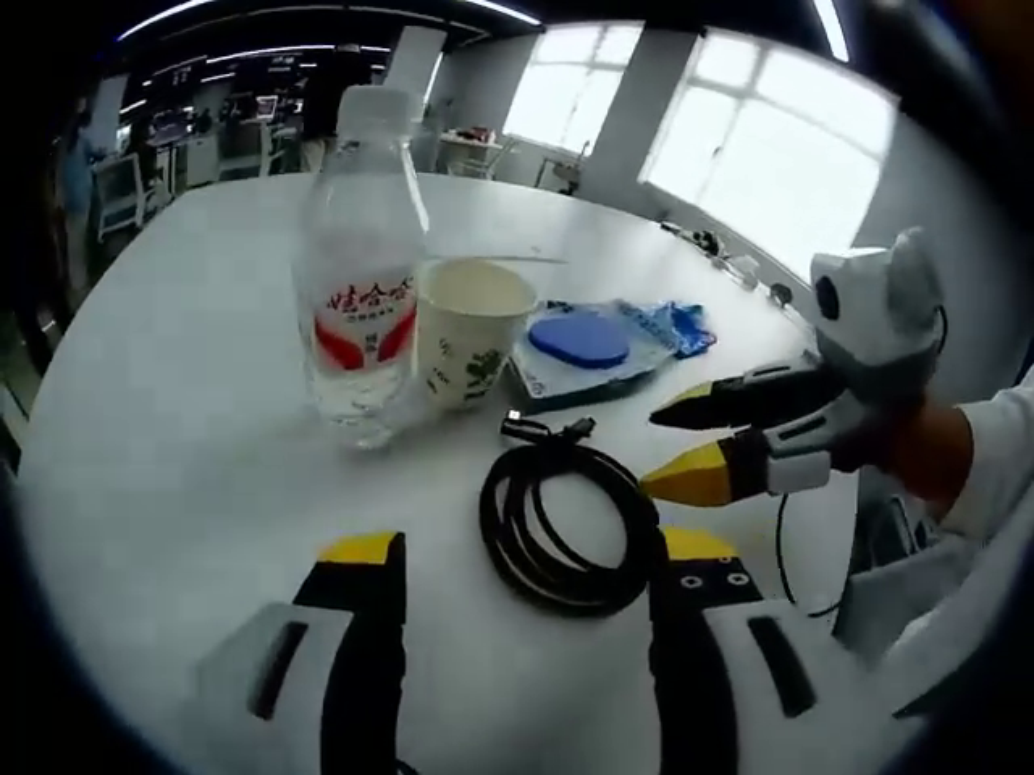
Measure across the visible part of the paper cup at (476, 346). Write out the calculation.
Actual size ≈ 8.9 cm
Edge pixels: (476, 259), (476, 399)
Size in pixels = 399 - 259 = 140 px
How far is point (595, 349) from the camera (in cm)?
30.0
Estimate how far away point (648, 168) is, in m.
2.297
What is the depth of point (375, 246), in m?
0.104
